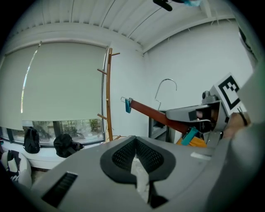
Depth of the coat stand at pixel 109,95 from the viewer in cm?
around 49.6 centimeters
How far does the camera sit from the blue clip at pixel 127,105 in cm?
around 23.0 centimeters
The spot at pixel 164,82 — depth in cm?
around 125.6 centimeters
